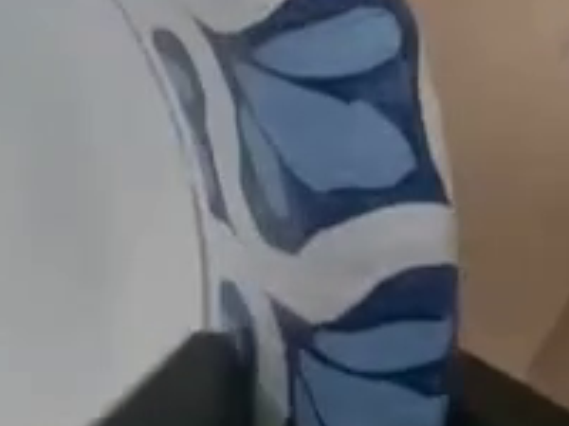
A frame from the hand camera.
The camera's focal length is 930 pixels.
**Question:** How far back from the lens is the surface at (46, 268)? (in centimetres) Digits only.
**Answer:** 11.8

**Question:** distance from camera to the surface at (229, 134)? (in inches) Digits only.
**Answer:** 3.4

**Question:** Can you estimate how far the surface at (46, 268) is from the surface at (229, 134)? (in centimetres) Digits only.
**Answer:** 4.3

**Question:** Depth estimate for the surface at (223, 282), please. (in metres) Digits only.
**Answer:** 0.101

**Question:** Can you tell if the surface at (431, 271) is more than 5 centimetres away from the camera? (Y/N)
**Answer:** Y

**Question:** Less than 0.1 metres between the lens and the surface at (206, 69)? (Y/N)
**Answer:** Y

